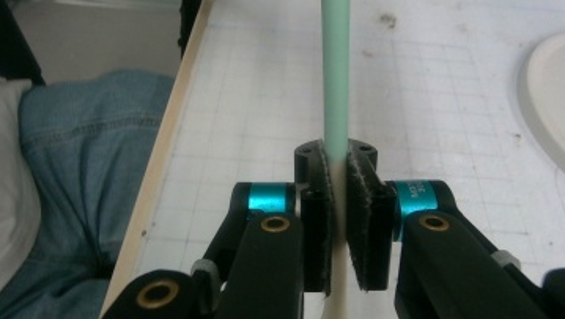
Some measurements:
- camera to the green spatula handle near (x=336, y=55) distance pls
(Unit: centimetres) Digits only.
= 9.1
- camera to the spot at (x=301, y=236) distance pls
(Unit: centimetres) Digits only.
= 6.9
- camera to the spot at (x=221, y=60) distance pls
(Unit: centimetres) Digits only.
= 28.8
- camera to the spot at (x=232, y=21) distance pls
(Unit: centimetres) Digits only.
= 31.6
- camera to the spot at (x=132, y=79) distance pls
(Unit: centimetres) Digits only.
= 34.9
